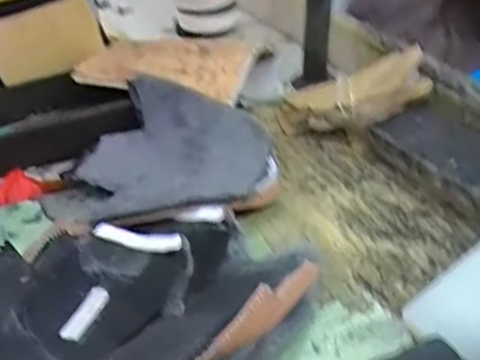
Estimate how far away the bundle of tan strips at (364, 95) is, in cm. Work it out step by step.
Edges: (284, 132), (427, 76)
Physical size ≈ 17.4 cm
Size in the image = √((427 − 284)² + (132 − 76)²) = 154 px
Focal length ≈ 600 px
Distance from the camera = focal length × physical size / size in the image = 600 × 17.4 / 154 = 67.8 cm
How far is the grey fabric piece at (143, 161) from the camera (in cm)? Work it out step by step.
Edges: (41, 198), (269, 163)
Physical size ≈ 23.1 cm
Size in the image = √((269 − 41)² + (198 − 163)²) = 231 px
Distance from the camera = focal length × physical size / size in the image = 600 × 23.1 / 231 = 60.0 cm
